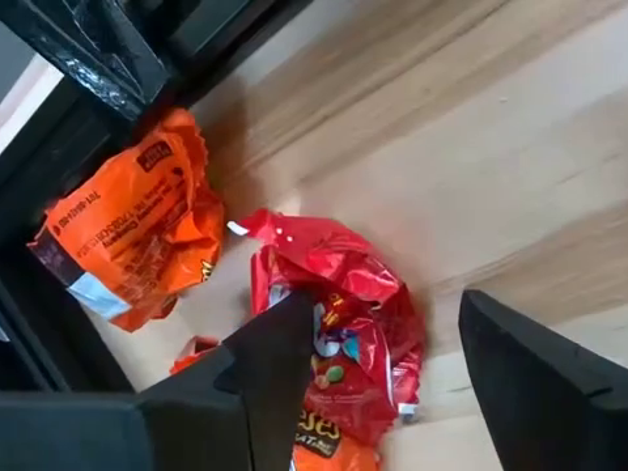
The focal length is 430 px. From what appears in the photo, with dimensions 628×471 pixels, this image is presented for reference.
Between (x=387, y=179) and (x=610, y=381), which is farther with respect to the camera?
(x=387, y=179)

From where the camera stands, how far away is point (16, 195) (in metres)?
0.143

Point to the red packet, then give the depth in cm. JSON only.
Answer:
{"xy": [327, 314], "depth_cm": 10.0}

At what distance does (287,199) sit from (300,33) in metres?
0.039

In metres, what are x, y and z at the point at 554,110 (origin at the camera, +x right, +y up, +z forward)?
(0.045, 0.023, 0.075)

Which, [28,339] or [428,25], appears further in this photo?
[28,339]

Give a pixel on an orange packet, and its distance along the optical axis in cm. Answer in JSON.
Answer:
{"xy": [131, 223], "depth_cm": 10.3}

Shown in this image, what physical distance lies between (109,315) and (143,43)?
0.069 meters

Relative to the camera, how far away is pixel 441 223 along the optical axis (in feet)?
0.302

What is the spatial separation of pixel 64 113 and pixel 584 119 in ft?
0.405

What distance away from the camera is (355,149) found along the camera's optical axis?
0.315 feet

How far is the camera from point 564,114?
7.4 centimetres

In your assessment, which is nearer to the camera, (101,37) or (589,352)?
(589,352)

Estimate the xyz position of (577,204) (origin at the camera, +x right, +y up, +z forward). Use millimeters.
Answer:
(51, 6, 78)

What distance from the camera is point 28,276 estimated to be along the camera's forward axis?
170mm

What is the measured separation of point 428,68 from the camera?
0.083 meters

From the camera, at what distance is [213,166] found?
0.117 metres

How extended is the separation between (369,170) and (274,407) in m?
0.054

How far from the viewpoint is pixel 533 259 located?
0.085m
